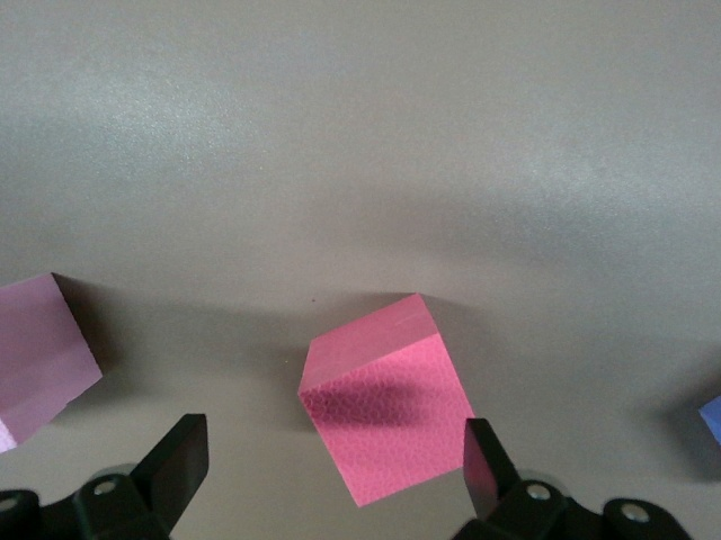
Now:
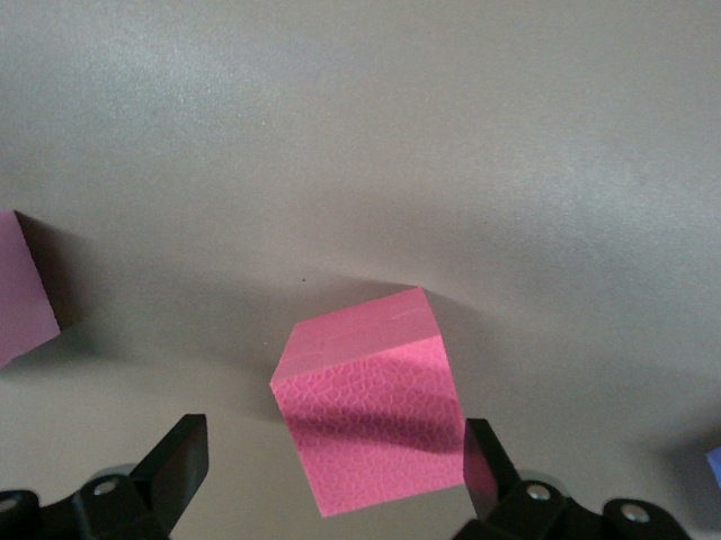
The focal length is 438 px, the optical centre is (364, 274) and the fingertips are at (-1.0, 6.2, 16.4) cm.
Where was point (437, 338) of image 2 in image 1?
[437, 336]
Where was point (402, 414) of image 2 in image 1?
[416, 406]
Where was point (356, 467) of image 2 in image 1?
[382, 458]
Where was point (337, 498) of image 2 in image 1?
[368, 488]
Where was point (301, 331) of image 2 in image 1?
[318, 345]
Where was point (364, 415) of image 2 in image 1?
[383, 411]
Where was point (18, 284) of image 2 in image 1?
[61, 336]
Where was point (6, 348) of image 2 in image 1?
[57, 395]
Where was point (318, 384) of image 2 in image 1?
[339, 389]
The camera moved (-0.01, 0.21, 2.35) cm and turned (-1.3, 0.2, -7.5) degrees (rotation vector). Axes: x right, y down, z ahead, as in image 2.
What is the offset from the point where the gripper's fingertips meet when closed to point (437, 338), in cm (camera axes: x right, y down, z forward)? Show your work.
In image 1: (437, 336)
Lens distortion: small
Corrected for the turn = (437, 336) rotated by (1.3, -0.2, 7.5) degrees = (427, 335)
Shift in x = 427 - 437 = -10 px
Pixels from centre = 427 - 364 = 63 px
Depth = (focal length * move right - pixels from centre * move ahead) / shift = (438 * (-0.01) - 63 * 2.35) / (-10) = (-4.38 - 148.05) / (-10) = -152.43 / (-10) = 15.2 cm
Right of the camera = (x - centre x) * depth / focal length = (437 - 364) * 15.2 / 438 = 2.5 cm
Down from the camera = (y - centre y) * depth / focal length = (338 - 274) * 15.2 / 438 = 2.2 cm
From the fingertips = (right, down, depth) - fingertips = (2.5, 2.2, 15.2) - (-1.0, 6.2, 16.4) = (3.5, -4.0, -1.2) cm
Between the fingers? no
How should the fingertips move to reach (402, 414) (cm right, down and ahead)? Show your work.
In image 1: (416, 406)
Lens distortion: small
Corrected for the turn = (416, 406) rotated by (1.3, -0.2, 7.5) degrees = (397, 401)
Shift in y = 401 - 414 = -13 px
Pixels from centre = 401 - 274 = 127 px
Depth = (focal length * move down - pixels from centre * move ahead) / shift = (438 * 0.21 - 127 * 2.35) / (-13) = (91.98 - 298.45) / (-13) = -206.47 / (-13) = 15.9 cm
Right of the camera = (x - centre x) * depth / focal length = (402 - 364) * 15.9 / 438 = 1.4 cm
Down from the camera = (y - centre y) * depth / focal length = (414 - 274) * 15.9 / 438 = 5.1 cm
From the fingertips = (right, down, depth) - fingertips = (1.4, 5.1, 15.9) - (-1.0, 6.2, 16.4) = (2.4, -1.1, -0.5) cm
Between the fingers? maybe
